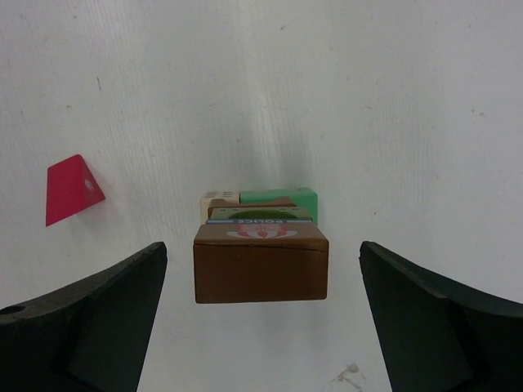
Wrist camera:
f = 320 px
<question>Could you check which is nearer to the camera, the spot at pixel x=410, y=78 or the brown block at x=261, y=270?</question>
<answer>The brown block at x=261, y=270</answer>
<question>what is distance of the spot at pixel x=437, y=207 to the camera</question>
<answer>About 0.285 m</answer>
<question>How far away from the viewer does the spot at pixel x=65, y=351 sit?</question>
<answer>About 0.072 m</answer>
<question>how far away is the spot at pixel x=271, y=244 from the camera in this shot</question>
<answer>About 0.135 m</answer>
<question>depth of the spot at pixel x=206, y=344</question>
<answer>About 0.295 m</answer>
